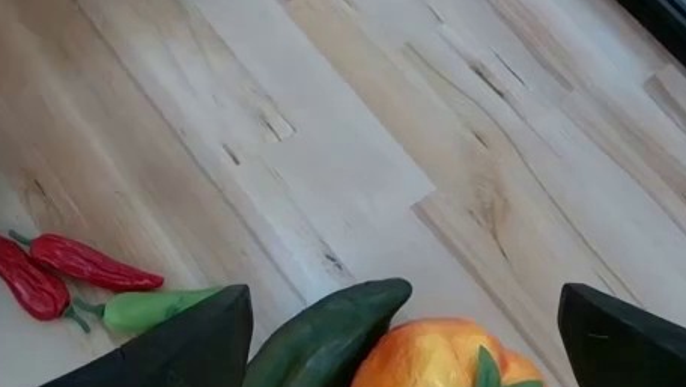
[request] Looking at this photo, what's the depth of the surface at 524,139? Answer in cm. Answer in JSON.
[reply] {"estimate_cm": 29.8}
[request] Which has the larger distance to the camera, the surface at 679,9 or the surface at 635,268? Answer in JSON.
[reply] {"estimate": "surface at 679,9"}
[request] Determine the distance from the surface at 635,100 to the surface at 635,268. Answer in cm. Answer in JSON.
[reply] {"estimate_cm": 12.5}
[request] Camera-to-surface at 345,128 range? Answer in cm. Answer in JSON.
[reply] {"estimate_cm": 27.9}
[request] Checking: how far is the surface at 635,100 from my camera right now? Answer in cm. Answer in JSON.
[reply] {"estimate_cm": 32.8}
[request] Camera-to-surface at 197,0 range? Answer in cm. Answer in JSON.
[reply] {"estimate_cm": 30.0}
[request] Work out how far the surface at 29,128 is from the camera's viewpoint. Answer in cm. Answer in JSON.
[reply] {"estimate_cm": 24.8}
